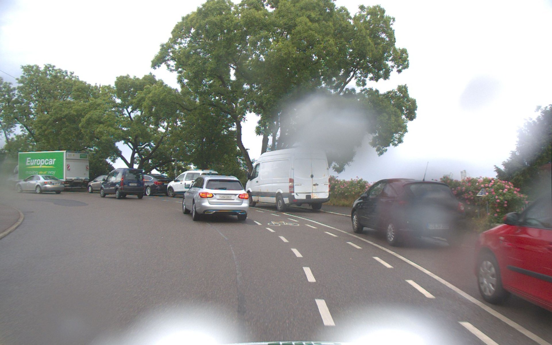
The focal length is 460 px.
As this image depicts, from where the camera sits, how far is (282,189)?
65.7ft

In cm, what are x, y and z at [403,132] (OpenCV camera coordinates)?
(718, -209, 2701)

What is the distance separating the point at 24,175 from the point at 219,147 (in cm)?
1937

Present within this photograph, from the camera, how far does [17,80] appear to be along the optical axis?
5837cm

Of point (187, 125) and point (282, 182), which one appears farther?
point (187, 125)

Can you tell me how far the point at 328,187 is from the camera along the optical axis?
65.2ft

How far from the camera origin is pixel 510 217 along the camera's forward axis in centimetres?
517

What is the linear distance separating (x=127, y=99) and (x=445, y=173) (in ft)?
106

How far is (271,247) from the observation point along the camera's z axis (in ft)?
31.5

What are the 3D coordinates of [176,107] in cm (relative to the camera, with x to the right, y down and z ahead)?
(-740, -418, 3306)

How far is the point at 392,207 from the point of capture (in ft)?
33.6

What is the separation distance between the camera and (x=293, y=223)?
1479 cm

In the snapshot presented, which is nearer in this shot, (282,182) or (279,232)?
(279,232)

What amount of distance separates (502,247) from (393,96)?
2653 cm

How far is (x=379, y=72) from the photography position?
101ft

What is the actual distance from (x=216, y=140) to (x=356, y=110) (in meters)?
19.5

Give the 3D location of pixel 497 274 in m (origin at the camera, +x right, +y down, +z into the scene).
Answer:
(2.66, 1.22, 5.69)

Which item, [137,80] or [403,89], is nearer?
[403,89]

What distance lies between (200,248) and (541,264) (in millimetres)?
6220

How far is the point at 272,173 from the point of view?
21105 mm

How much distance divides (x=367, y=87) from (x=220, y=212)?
63.1ft

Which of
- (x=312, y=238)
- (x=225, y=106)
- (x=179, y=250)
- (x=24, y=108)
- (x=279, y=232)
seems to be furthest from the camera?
(x=24, y=108)

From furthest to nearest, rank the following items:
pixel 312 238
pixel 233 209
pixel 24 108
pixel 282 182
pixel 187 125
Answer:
pixel 24 108
pixel 187 125
pixel 282 182
pixel 233 209
pixel 312 238
